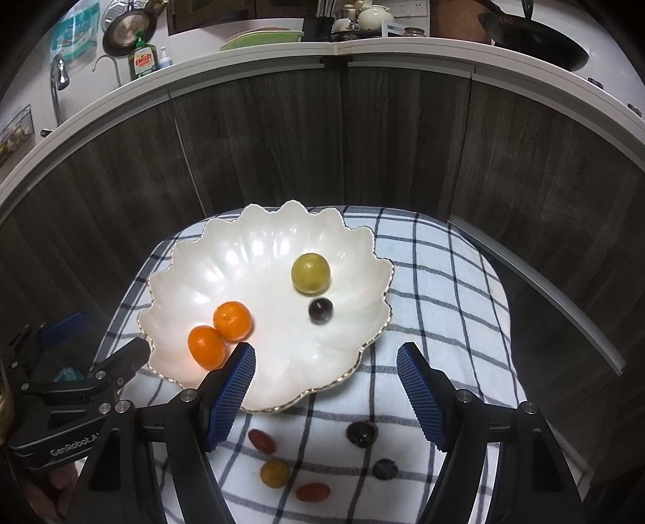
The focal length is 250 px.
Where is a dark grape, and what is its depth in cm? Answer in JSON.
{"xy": [321, 310], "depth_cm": 26.8}
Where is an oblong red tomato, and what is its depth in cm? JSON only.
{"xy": [261, 440], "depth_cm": 18.2}
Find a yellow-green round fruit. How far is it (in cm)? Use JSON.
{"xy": [311, 272], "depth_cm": 28.0}
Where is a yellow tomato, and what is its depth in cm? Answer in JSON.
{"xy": [274, 473], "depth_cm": 15.5}
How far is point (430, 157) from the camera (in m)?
0.462
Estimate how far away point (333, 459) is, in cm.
17.9
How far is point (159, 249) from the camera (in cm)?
38.5
